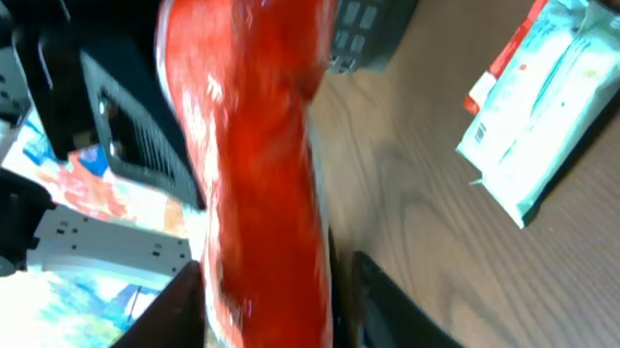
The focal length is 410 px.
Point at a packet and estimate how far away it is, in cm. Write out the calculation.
Position in the image: (584, 48)
Endpoints: (481, 181), (612, 12)
Apparent size = sqrt((612 - 481)**2 + (181 - 12)**2) = 214 px
Actual size ~ 12.4 cm
Depth = focal length * actual size / apparent size = 410 * 12.4 / 214 = 23.8 cm
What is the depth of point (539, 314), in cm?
23.5
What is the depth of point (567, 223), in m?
0.231
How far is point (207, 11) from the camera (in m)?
0.084
